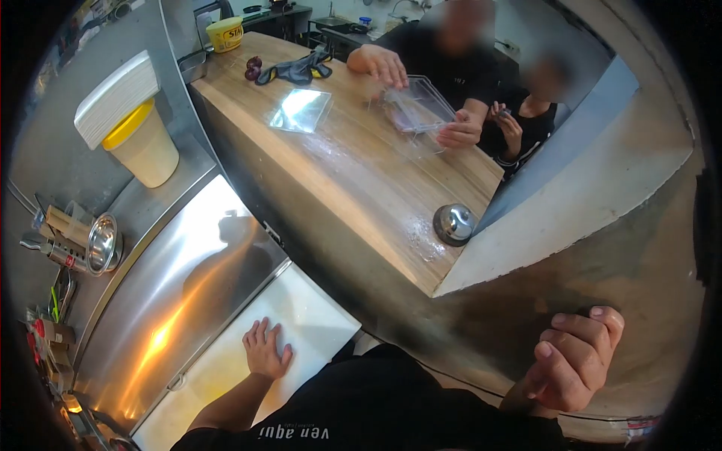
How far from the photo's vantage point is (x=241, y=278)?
57.9 centimetres

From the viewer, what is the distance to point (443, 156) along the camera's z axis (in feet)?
1.564

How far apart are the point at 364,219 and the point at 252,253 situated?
0.355m

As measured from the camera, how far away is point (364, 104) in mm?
512

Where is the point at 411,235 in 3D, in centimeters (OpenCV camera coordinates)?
(9.1, 1.1, 39.4)

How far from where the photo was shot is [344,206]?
1.306 feet

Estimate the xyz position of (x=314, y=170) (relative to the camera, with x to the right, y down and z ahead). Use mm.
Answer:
(-84, -108, 419)

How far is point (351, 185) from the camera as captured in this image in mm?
417

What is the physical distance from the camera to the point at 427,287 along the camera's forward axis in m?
0.361

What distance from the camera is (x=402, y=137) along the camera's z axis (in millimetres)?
478

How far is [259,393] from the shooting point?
1.461 ft

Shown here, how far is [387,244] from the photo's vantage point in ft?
1.257

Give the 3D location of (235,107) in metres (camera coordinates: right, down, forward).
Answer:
(-0.320, -0.313, 0.477)

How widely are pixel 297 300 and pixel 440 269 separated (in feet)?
1.402
